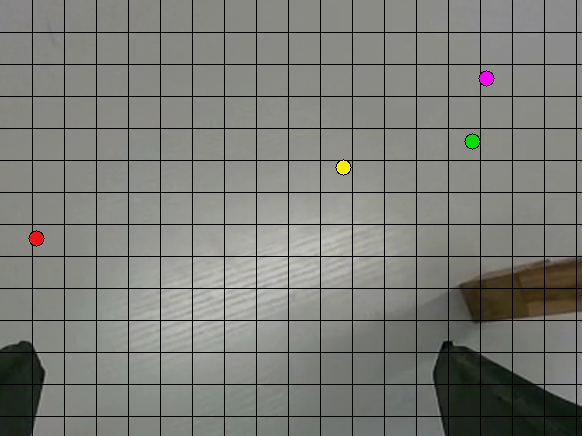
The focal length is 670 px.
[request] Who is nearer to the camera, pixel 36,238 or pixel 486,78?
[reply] Pixel 36,238 is closest.
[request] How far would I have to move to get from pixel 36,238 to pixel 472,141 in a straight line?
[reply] approx 31.3 centimeters
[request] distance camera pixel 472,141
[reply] Estimated at 50.1 centimeters.
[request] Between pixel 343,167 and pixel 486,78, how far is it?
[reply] ~14.6 centimeters
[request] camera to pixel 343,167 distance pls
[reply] Close to 45.6 centimeters.
